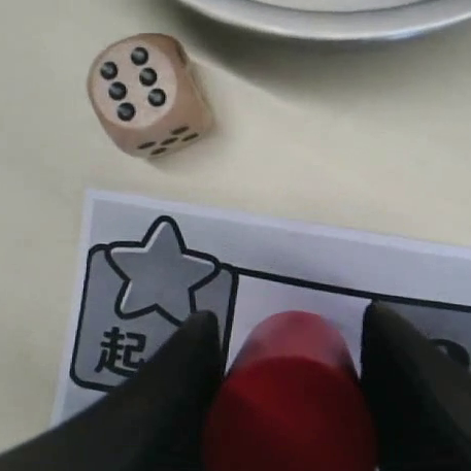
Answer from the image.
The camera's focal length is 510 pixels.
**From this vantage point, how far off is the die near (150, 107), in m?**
Roughly 0.147 metres.

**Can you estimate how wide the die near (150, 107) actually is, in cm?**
I'd estimate 3.0 centimetres.

